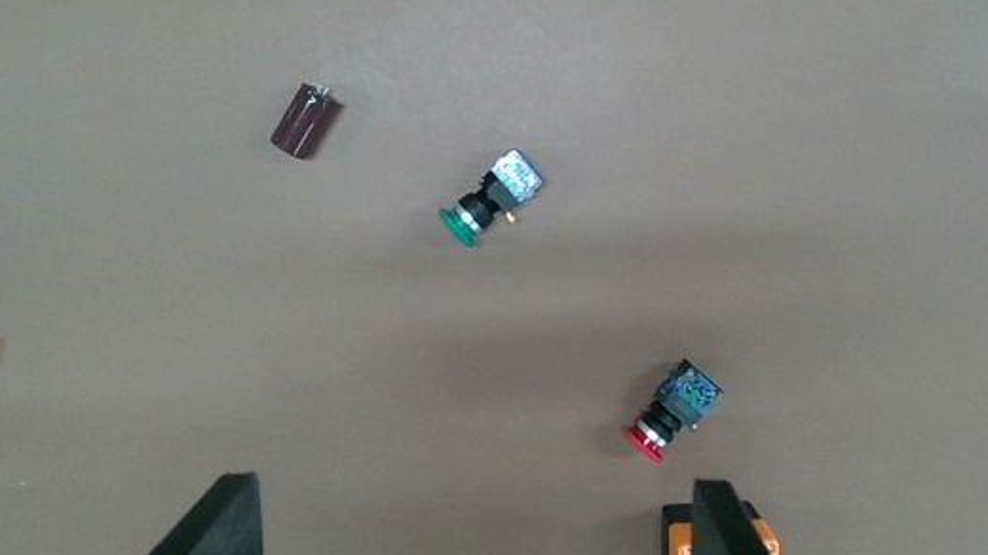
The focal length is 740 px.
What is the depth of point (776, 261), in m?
0.588
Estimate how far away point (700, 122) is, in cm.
57.4
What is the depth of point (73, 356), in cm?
58.4
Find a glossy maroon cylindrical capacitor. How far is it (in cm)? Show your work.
Location: (312, 111)
Endpoints: (287, 153), (326, 89)
Apparent size = sqrt((326 - 287)^2 + (153 - 89)^2) = 75 px
True size: about 5.5 cm
Distance from the camera = focal length * true size / apparent size = 740 * 5.5 / 75 = 54.3 cm
